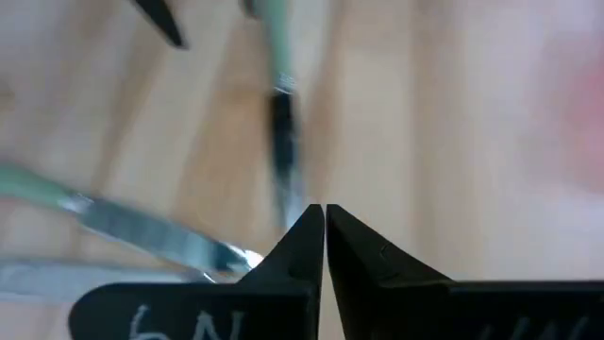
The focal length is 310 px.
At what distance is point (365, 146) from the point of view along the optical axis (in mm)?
184

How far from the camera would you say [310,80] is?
0.20 meters

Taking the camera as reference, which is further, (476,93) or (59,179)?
(476,93)

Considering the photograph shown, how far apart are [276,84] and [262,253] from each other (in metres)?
0.11

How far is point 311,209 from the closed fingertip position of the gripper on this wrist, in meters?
0.01

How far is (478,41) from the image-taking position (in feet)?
0.71

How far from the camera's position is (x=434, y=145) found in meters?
0.18

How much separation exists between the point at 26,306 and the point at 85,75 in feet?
0.46

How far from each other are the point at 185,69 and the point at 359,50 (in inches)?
4.67

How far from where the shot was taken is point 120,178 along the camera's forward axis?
176 millimetres

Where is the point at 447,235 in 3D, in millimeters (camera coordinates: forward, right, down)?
(164, 79, 35)

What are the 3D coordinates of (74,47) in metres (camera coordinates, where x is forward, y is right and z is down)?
(0.213, -0.157, -0.085)

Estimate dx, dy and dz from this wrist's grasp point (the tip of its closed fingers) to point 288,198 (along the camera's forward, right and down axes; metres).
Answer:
(0.063, -0.017, -0.002)

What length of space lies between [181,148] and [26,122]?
0.10m

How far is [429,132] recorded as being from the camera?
0.19m

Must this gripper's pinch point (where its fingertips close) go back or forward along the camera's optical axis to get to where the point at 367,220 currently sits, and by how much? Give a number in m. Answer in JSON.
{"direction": "forward", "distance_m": 0.058}

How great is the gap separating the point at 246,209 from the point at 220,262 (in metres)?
0.03

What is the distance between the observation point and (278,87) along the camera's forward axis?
0.659ft

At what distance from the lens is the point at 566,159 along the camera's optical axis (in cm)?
18.2

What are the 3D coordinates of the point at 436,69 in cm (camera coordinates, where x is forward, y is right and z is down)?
(20.7, 9.2, -6.7)

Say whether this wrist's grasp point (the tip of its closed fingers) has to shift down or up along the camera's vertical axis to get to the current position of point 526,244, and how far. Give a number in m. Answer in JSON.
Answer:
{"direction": "down", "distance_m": 0.021}

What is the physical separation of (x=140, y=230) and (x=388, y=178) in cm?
13.9

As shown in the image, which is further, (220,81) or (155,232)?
(220,81)

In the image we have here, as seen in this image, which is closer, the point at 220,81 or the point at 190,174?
the point at 190,174

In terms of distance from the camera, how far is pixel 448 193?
0.569 ft
